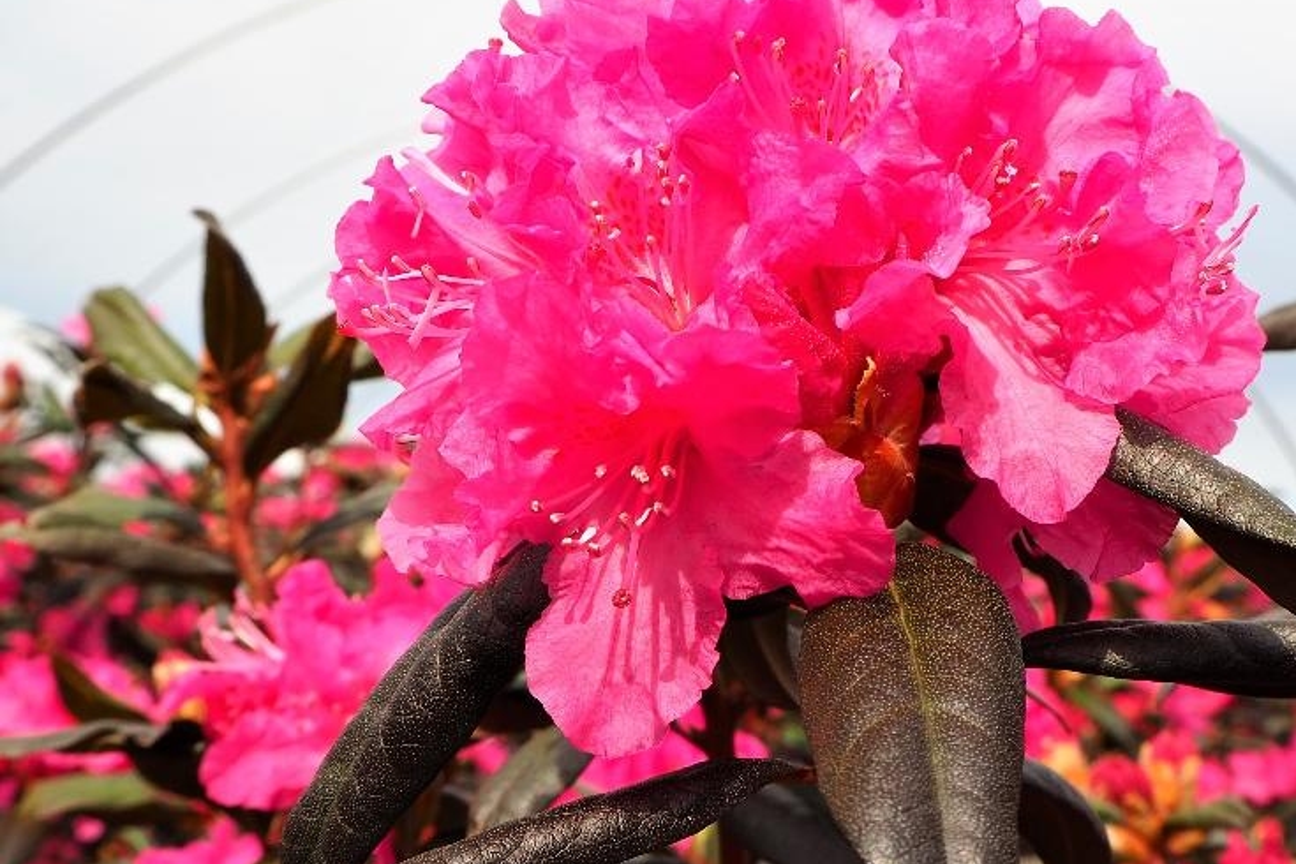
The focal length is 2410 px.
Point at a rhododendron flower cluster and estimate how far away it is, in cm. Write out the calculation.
Location: (785, 279)
Endpoints: (383, 441), (1201, 110)
Span in pixels = sqrt((1201 - 383)^2 + (441 - 110)^2) = 882 px
Real span: about 9.9 cm
Distance from the camera = focal length * real span / span in pixels = 2410 * 9.9 / 882 = 27.1 cm
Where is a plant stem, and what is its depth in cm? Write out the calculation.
Location: (240, 503)
Endpoints: (223, 397), (256, 600)
Span in pixels = sqrt((256 - 223)^2 + (600 - 397)^2) = 206 px
Real span: about 4.1 cm
Distance from the camera = focal length * real span / span in pixels = 2410 * 4.1 / 206 = 48.0 cm
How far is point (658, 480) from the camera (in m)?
0.267
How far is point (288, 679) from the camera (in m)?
0.379
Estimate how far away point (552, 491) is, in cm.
26.7
